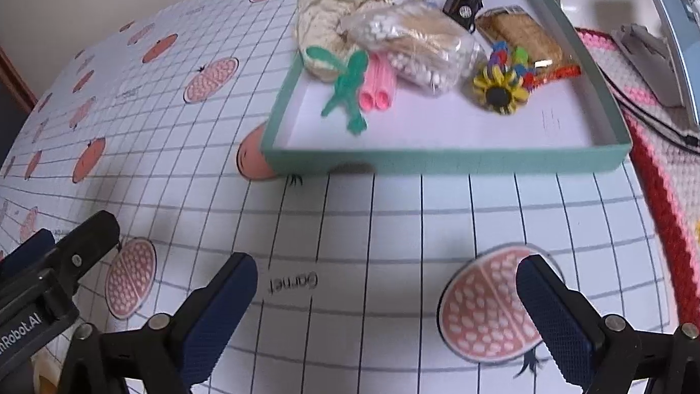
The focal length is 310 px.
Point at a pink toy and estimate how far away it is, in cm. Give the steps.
Location: (377, 92)
Edge pixels: (372, 109), (386, 60)
Size in the image = sqrt((386 - 372)^2 + (109 - 60)^2) = 51 px
Actual size ≈ 3.6 cm
Depth = focal length * actual size / size in the image = 310 * 3.6 / 51 = 21.9 cm
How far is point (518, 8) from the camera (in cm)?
24.1
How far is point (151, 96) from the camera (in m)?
0.30
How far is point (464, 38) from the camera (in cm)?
20.2
